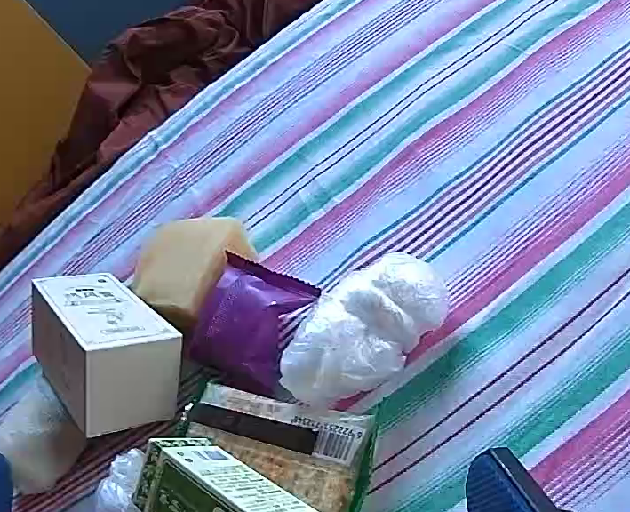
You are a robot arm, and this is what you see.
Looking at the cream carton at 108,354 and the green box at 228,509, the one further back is the cream carton.
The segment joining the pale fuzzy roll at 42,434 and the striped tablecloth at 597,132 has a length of 332 millimeters.
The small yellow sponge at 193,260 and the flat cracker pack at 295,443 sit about 118 millimeters from each other.
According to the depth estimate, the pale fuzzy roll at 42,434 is 258 millimeters from the camera.
